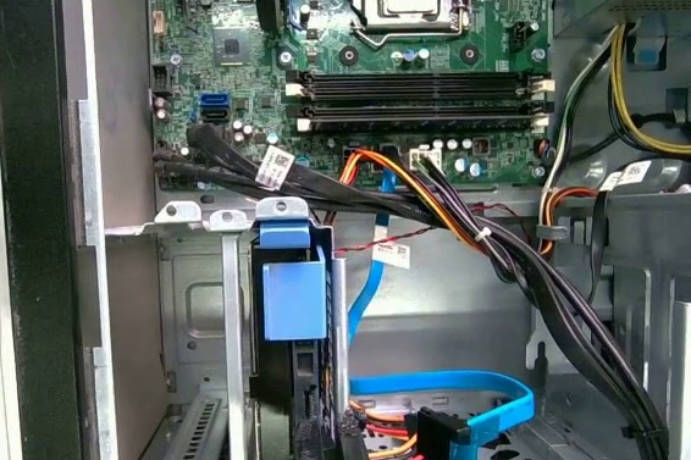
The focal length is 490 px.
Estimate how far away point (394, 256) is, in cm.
26.2
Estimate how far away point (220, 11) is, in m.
0.289
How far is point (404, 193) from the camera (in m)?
0.257
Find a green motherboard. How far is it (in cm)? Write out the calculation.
Location: (211, 46)
Edges: (153, 68), (546, 68)
Apparent size = 546 - 153 = 393 px
True size ≈ 23.9 cm
Depth = focal length · true size / apparent size = 490 · 23.9 / 393 = 29.8 cm
